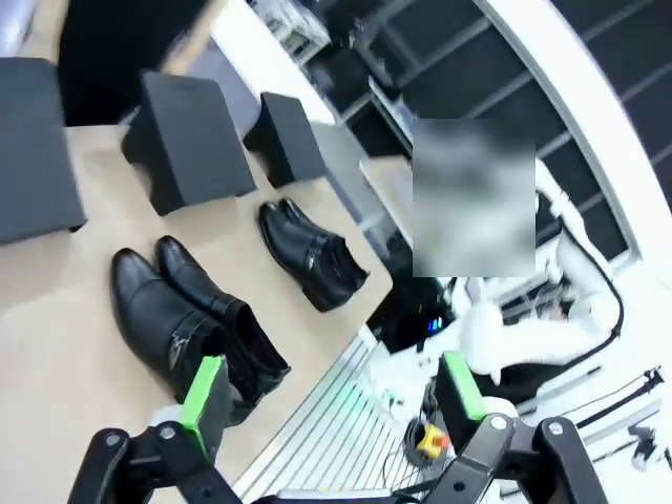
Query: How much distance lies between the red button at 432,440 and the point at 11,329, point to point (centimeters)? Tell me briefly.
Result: Estimated: 107.3 centimetres.
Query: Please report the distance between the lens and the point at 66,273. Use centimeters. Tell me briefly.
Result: About 39.3 centimetres.
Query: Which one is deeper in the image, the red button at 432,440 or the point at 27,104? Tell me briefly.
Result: the red button at 432,440
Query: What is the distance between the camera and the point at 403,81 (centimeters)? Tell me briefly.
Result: It's roughly 439.7 centimetres from the lens.
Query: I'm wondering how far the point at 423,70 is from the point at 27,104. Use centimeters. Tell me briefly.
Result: Approximately 471.6 centimetres.
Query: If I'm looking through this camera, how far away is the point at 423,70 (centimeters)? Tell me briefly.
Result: I'd say 425.7 centimetres.
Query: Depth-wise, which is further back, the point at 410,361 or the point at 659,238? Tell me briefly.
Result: Probably the point at 659,238.
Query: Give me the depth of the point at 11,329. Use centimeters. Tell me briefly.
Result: Estimated at 29.9 centimetres.
